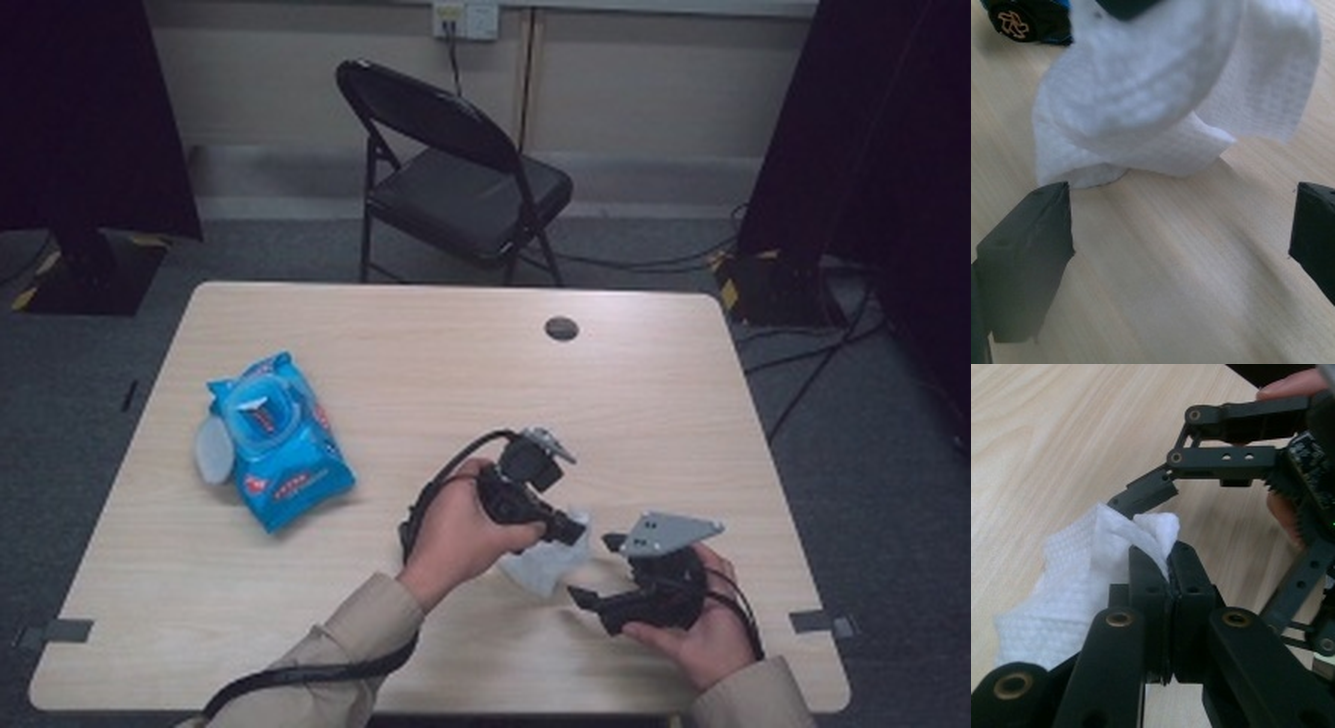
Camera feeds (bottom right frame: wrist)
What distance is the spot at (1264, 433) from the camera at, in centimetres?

About 16.1 cm from the camera.

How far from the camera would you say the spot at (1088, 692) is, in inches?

It's about 2.0 in away.

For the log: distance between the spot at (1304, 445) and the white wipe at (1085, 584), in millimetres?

roughly 109 mm

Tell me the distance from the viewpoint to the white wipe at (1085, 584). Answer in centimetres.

I'd estimate 13.9 cm.

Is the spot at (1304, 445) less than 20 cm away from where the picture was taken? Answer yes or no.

yes

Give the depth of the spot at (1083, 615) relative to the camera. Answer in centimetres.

Somewhere near 13.8 cm.

